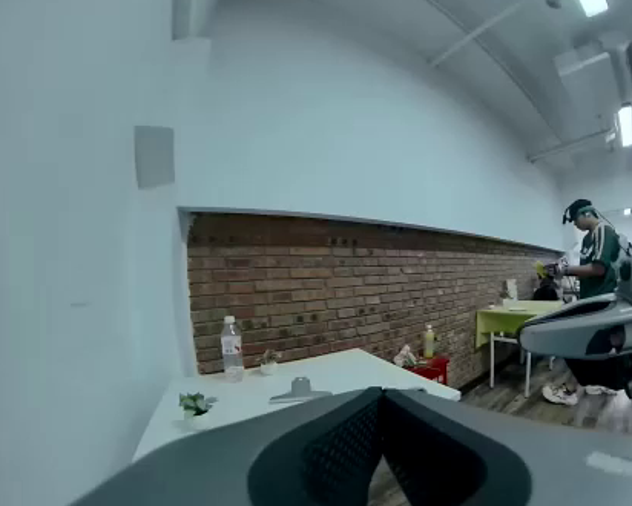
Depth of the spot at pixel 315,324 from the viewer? approximately 117.9 centimetres
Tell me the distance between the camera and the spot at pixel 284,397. approximately 58.5 centimetres
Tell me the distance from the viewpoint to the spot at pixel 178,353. approximately 79.4 centimetres
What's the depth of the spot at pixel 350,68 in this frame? approximately 134.3 centimetres
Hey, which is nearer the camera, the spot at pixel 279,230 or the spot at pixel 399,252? the spot at pixel 279,230
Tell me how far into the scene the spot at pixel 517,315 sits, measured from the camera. approximately 130.3 centimetres
